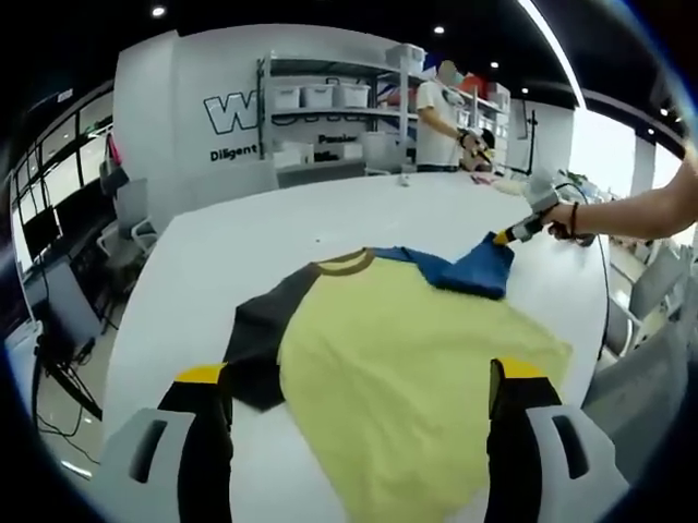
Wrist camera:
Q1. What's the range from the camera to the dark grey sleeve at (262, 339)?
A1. approximately 26.8 centimetres

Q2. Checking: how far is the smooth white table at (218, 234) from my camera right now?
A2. approximately 58.3 centimetres

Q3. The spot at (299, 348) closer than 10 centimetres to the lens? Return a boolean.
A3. false

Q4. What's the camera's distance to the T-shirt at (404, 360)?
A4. approximately 25.2 centimetres

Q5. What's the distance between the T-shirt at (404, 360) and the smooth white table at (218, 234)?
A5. approximately 59.1 centimetres

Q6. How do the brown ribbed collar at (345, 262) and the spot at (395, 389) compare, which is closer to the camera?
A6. the spot at (395, 389)

